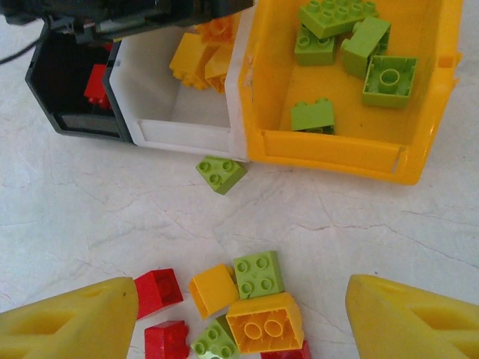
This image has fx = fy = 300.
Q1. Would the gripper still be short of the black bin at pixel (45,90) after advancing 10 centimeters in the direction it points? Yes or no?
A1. Yes.

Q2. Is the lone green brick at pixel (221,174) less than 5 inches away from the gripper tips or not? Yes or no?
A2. No.

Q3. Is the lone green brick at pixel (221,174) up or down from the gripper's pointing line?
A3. Down.

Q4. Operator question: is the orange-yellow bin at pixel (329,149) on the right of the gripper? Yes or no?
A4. Yes.

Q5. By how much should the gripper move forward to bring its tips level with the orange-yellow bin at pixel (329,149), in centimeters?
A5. 12.4 centimeters.

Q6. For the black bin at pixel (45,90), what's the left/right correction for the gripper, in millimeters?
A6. Left: 204 millimeters.

